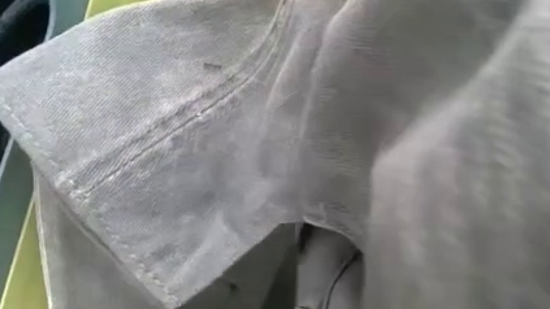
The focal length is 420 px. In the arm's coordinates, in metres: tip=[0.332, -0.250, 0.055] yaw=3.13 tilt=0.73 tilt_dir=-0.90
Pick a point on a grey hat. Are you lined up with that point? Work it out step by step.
Grey hat: pixel (436, 155)
Going straight down, the gripper lands at: (371, 239)
Offset right in the picture ≈ 0.025 m
Offset up in the picture ≈ 0.017 m
Picture right, in the arm's axes = (cos(yaw), sin(yaw)) = (cos(3.13), sin(3.13)) = (-1.000, 0.012)
Picture up, in the arm's axes = (-sin(yaw), cos(yaw)) = (-0.012, -1.000)
Move = offset right · picture right + offset up · picture up = 0.025 · (-1.000, 0.012) + 0.017 · (-0.012, -1.000) = (-0.025, -0.017) m
Goal = tip + move = (0.332, -0.250) + (-0.025, -0.017) = (0.307, -0.267) m
Length of the move = √((-0.025)² + (-0.017)²) = 0.030 m
Lined up (within 0.02 m)? 0.030 ≥ 0.02, so no
